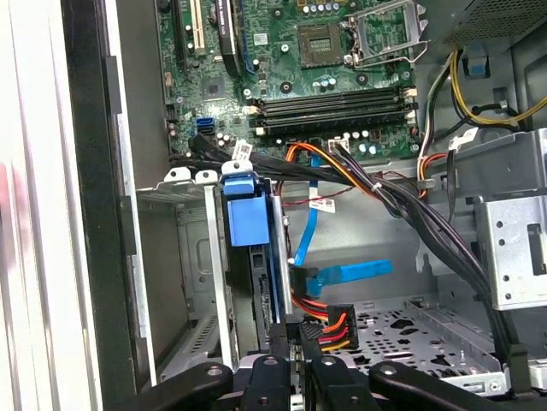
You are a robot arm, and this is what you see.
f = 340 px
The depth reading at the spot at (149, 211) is 26.3 cm.
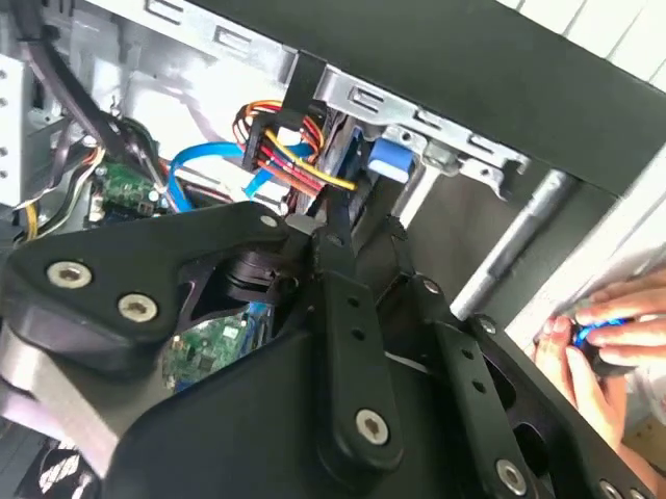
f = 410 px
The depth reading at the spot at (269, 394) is 6.8 cm.
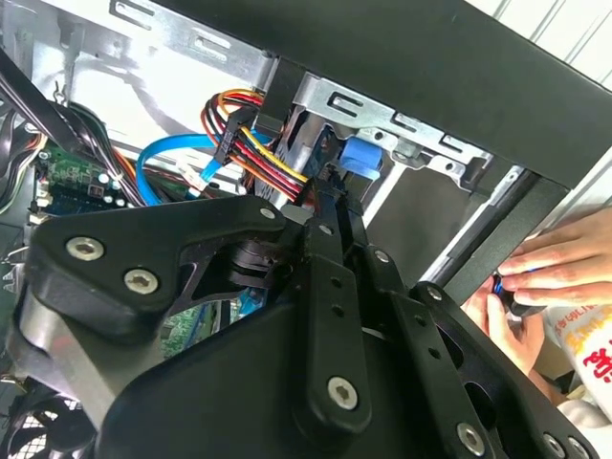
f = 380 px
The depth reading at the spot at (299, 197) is 15.7 cm.
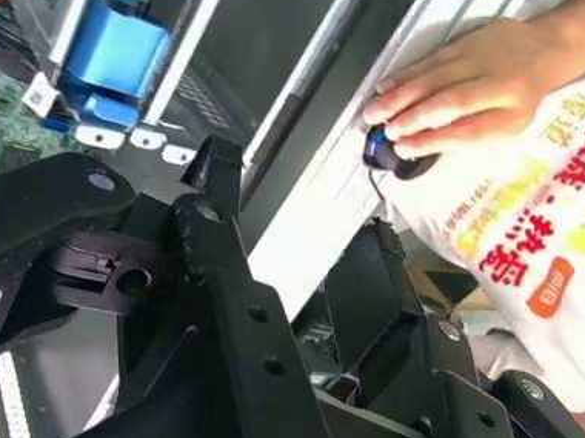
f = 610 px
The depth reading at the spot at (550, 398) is 11.5 cm.
